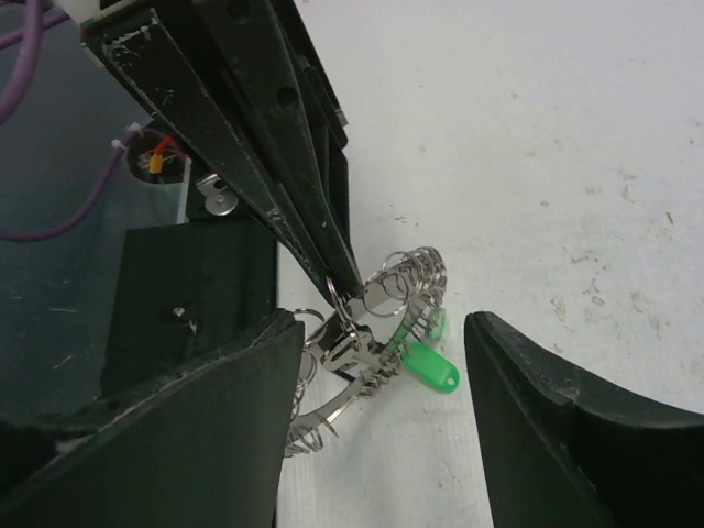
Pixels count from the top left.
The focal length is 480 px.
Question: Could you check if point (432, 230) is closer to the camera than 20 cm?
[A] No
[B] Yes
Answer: A

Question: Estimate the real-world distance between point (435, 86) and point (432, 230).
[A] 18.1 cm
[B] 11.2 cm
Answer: A

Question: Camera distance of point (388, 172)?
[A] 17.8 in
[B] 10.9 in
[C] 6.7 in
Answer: A

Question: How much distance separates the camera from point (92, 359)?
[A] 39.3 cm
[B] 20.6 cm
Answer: A

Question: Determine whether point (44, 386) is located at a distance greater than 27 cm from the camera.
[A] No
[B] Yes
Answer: B

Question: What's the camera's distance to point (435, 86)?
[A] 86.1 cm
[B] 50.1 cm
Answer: B

